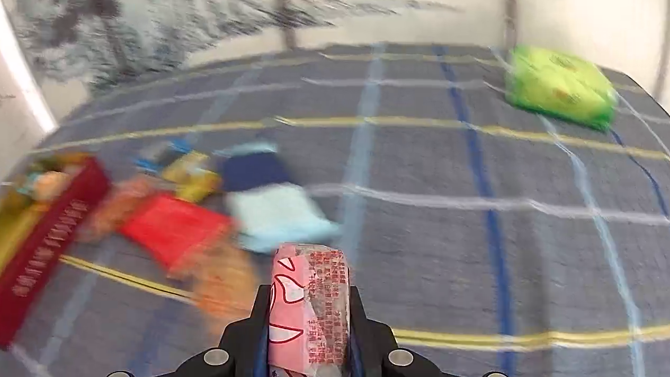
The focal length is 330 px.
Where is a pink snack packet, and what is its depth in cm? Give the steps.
Position in the image: (309, 297)
Opposite edges: (269, 317), (348, 321)
Span in the image = √((348 − 269)² + (321 − 317)²) = 79 px
Physical span ≈ 2.4 cm
Distance = focal length × physical span / span in the image = 330 × 2.4 / 79 = 10.0 cm
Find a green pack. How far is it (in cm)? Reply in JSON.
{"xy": [564, 86], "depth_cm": 24.9}
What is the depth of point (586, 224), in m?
0.176
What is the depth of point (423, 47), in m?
0.475
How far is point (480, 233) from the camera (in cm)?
19.6
